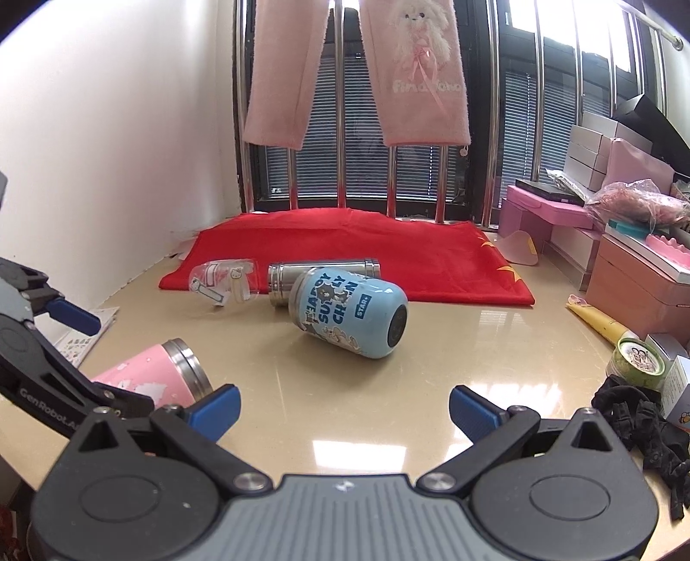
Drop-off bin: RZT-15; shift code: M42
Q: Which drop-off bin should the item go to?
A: The item should go to drop-off bin RZT-15.
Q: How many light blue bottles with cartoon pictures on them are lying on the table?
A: Just one
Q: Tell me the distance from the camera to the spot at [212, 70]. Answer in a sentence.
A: The spot at [212, 70] sits about 707 millimetres away.
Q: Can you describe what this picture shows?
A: A robot gripper with blue pads faces a glossy table where drink containers lie on their sides near a red cloth, with boxes piled on the right and pink clothing hanging in front of a barred window.
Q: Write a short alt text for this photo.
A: Several bottles and cups lie on their sides on a shiny tan table in front of a red cloth, with a robot gripper in the foreground.
